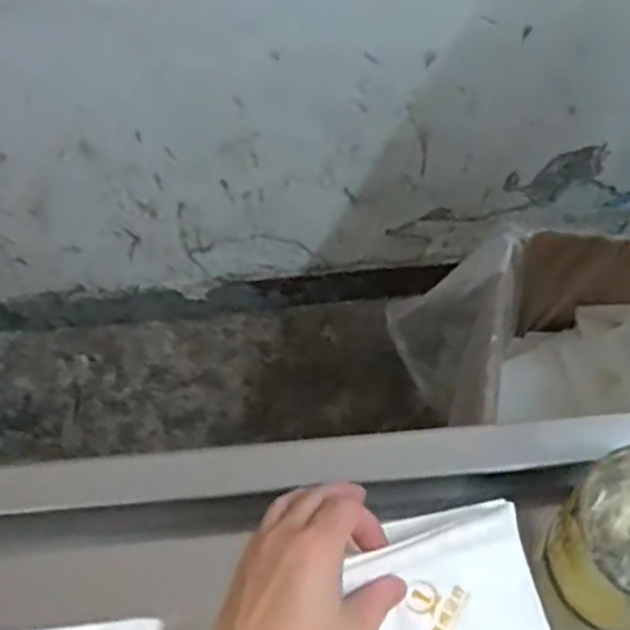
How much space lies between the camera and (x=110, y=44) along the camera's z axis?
1.102m

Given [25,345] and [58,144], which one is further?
[25,345]

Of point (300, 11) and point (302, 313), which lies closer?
point (300, 11)

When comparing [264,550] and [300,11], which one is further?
[300,11]

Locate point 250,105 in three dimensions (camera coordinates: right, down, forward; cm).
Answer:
(-10.7, -35.0, 119.2)

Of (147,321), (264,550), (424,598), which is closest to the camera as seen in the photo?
(264,550)

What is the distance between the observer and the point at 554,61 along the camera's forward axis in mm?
1122

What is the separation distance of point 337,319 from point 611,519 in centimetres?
127.9

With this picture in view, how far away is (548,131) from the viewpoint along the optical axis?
4.165 ft

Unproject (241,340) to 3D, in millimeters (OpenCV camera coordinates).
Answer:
(-169, 57, 1717)

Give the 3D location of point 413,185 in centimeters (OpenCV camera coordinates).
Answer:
(19.0, -25.0, 137.2)

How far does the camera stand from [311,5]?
1036 mm

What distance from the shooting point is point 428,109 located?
1.217m

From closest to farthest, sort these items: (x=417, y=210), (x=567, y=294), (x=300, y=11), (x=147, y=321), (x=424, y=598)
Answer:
(x=424, y=598), (x=567, y=294), (x=300, y=11), (x=417, y=210), (x=147, y=321)

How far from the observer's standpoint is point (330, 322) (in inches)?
66.66

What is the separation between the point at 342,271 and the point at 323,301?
10.3cm

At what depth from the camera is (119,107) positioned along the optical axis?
119.8cm

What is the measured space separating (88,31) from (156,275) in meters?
0.609

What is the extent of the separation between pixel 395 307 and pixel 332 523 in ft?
2.438

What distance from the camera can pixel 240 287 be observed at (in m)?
1.630

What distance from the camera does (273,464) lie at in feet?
1.734

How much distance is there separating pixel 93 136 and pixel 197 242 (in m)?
0.326

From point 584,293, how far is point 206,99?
678 mm
